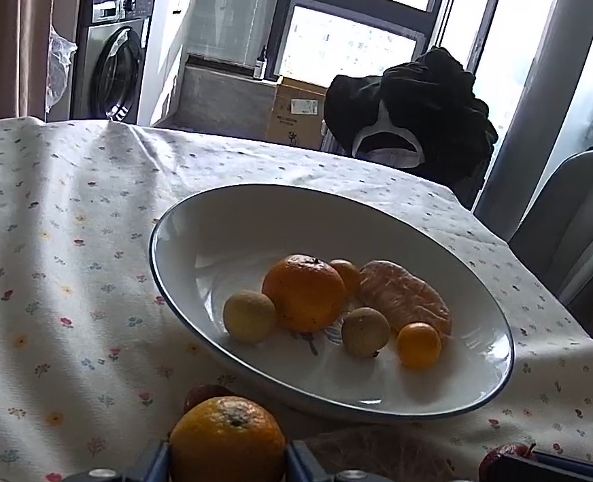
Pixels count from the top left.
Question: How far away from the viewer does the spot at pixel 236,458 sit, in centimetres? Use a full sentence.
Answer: The spot at pixel 236,458 has a depth from the camera of 12.4 centimetres.

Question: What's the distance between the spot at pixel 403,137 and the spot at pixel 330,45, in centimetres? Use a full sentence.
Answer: The distance of the spot at pixel 403,137 from the spot at pixel 330,45 is about 176.8 centimetres.

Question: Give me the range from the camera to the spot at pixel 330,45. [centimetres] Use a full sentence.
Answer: In camera coordinates, the spot at pixel 330,45 has a depth of 277.1 centimetres.

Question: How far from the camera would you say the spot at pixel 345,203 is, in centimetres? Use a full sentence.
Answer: Seen from the camera, the spot at pixel 345,203 lies at a depth of 36.0 centimetres.

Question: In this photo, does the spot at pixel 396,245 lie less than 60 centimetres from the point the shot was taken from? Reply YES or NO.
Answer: YES

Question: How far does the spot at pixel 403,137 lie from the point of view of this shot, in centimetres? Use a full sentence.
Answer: The z-distance from the camera to the spot at pixel 403,137 is 123.5 centimetres.

